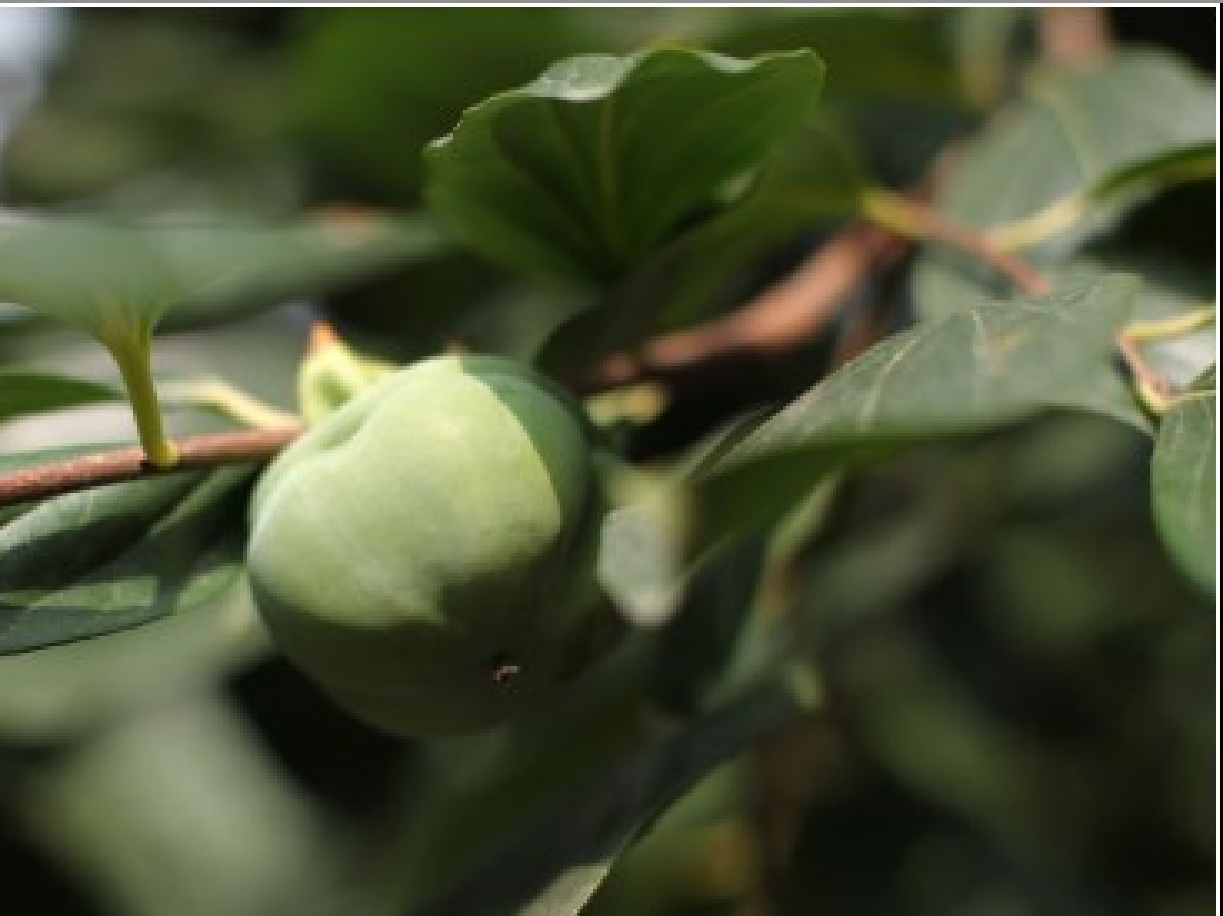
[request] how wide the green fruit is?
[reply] about 4.8 cm
